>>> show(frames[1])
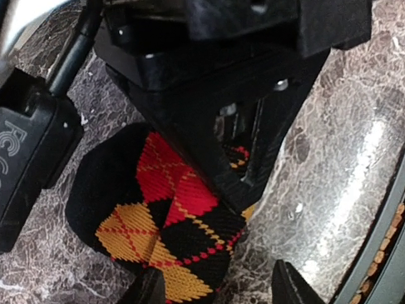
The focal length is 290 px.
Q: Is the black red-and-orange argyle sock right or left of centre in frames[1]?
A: Left
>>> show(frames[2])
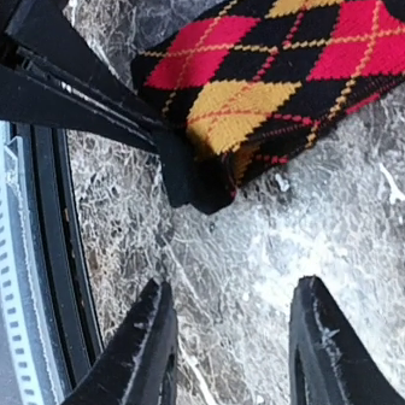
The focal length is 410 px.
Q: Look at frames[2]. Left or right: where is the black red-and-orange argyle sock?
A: Right
